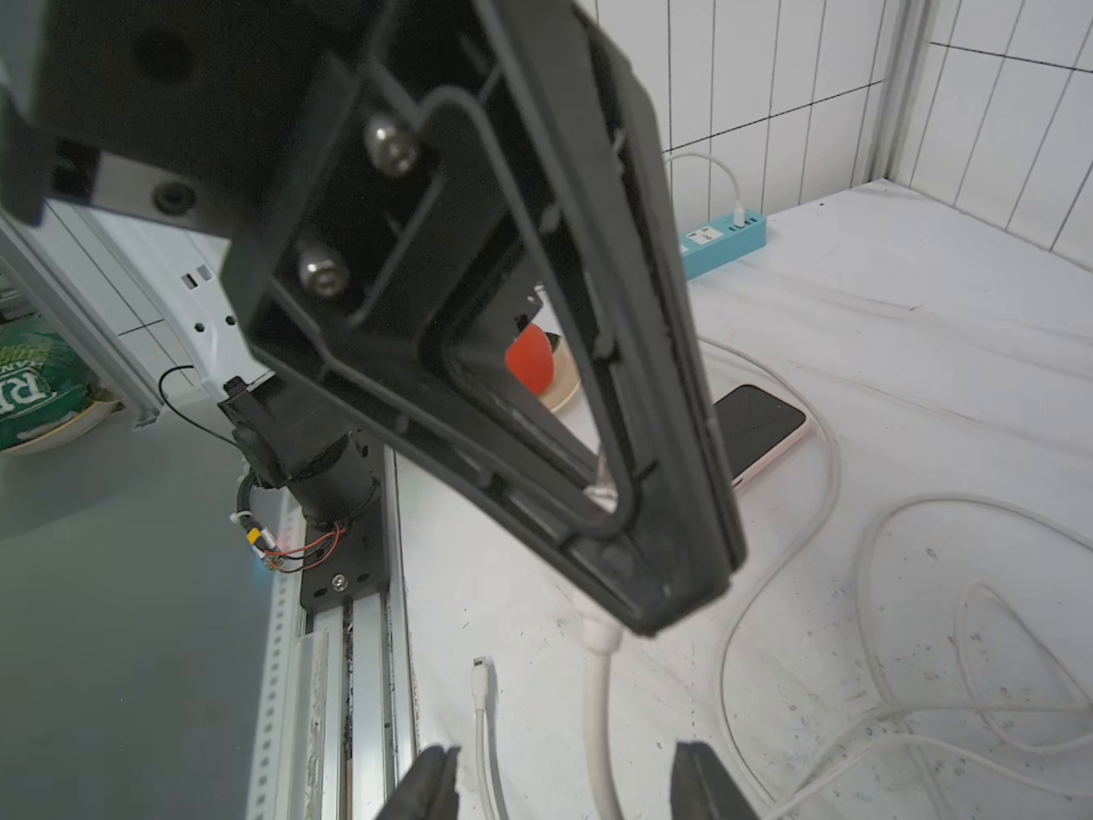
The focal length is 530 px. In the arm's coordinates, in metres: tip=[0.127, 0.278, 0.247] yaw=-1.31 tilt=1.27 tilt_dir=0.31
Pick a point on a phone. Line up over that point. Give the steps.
Phone: at (763, 425)
Going straight down, the gripper lands: below the image
Error right in the image ≈ 0.131 m
Error up in the image ≈ 0.321 m
Image right, in the arm's axes = (cos(yaw), sin(yaw)) = (cos(-1.31), sin(-1.31)) = (0.258, -0.966)
Image up, in the arm's axes = (-sin(yaw), cos(yaw)) = (0.966, 0.258)
Move = error right × image right + error up × image up = 0.131 × (0.258, -0.966) + 0.321 × (0.966, 0.258) = (0.344, -0.044) m
New position = tip + move = (0.127, 0.278) + (0.344, -0.044) = (0.471, 0.234) m
Length of the move = √(0.344² + (-0.044)²) = 0.347 m
Lined up to begin with (within 0.02 m)? 0.347 ≥ 0.02, so no
